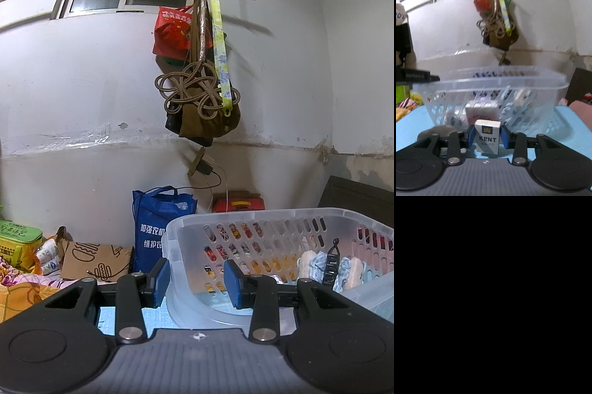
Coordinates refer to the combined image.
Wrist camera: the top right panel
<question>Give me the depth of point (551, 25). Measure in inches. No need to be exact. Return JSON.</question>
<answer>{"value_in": 33}</answer>
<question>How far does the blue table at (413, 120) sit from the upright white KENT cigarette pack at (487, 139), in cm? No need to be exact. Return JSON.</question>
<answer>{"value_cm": 29}</answer>
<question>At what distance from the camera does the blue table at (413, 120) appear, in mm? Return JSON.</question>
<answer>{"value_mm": 278}</answer>
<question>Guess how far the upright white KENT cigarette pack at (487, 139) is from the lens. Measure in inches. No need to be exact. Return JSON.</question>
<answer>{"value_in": 5}</answer>
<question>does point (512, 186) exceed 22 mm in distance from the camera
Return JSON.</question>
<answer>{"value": true}</answer>
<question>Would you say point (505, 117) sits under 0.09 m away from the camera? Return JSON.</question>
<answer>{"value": false}</answer>
